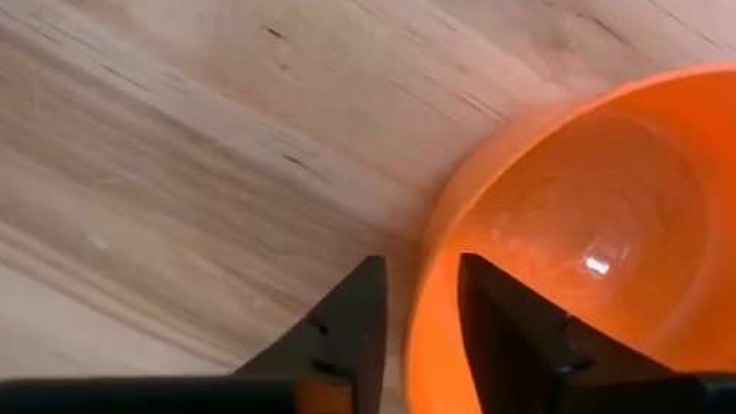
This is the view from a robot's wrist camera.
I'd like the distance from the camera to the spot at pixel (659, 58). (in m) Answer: Approximately 0.128 metres
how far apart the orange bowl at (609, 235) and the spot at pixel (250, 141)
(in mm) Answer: Approximately 105 millimetres
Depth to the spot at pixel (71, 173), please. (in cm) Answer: Approximately 12.8 centimetres
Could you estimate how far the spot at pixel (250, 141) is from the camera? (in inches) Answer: Approximately 5.0 inches
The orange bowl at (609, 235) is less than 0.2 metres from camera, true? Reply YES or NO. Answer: YES
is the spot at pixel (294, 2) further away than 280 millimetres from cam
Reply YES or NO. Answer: NO
